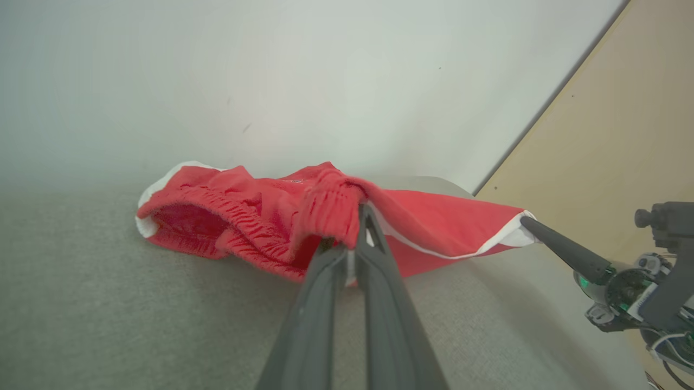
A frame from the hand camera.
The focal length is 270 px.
Input: Is point [292, 166] set back farther from the camera than point [274, 69]?
(a) No
(b) Yes
Output: b
Input: In this picture, how far from the camera is point [104, 374]?
(a) 4.6 in
(b) 2.9 in
Output: a
Input: Which one is farther, camera-wise: point [313, 125] or point [102, 83]?
(a) point [102, 83]
(b) point [313, 125]
Output: b
Input: please estimate depth for point [403, 31]
(a) 35.7 in
(b) 17.6 in
Output: b
Input: If I'm looking through this camera, how far away is point [413, 132]?
(a) 53.5 in
(b) 25.8 in
(c) 37.1 in
Output: b
Input: Any idea how far point [413, 132] is from point [292, 166]?
(a) 6.2 in
(b) 28.8 in
(c) 13.3 in
Output: c
